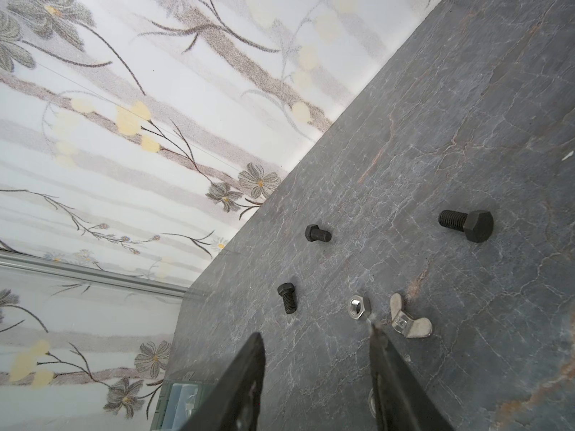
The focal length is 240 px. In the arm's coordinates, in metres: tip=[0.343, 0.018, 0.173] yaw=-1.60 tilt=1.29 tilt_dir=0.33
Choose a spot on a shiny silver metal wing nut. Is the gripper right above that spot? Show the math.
Shiny silver metal wing nut: pixel (413, 328)
Going straight down, the gripper lands at: (486, 371)
Gap right in the picture ≈ -0.042 m
Gap up in the picture ≈ 0.033 m
Picture right, in the arm's axes = (cos(yaw), sin(yaw)) = (cos(-1.60), sin(-1.60)) = (-0.029, -1.000)
Picture up, in the arm's axes = (-sin(yaw), cos(yaw)) = (1.000, -0.029)
Move = gap right · picture right + gap up · picture up = -0.042 · (-0.029, -1.000) + 0.033 · (1.000, -0.029) = (0.034, 0.041) m
Target = tip + move = (0.343, 0.018) + (0.034, 0.041) = (0.377, 0.059) m
Distance to move = √(0.034² + 0.041²) = 0.053 m
Lined up (within 0.02 m)? 0.053 ≥ 0.02, so no
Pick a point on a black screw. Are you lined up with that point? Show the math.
Black screw: pixel (475, 223)
Going straight down, the gripper lands at: (486, 371)
Gap right in the picture ≈ 0.039 m, after correcting for the viewing angle (in raw pixels, the point is left of the landing spot)
Gap up in the picture ≈ 0.090 m
Picture right, in the arm's axes = (cos(yaw), sin(yaw)) = (cos(-1.60), sin(-1.60)) = (-0.029, -1.000)
Picture up, in the arm's axes = (-sin(yaw), cos(yaw)) = (1.000, -0.029)
Move = gap right · picture right + gap up · picture up = 0.039 · (-0.029, -1.000) + 0.090 · (1.000, -0.029) = (0.089, -0.042) m
Target = tip + move = (0.343, 0.018) + (0.089, -0.042) = (0.432, -0.024) m
Distance to move = √(0.089² + (-0.042)²) = 0.098 m
Lined up (within 0.02 m)? 0.098 ≥ 0.02, so no
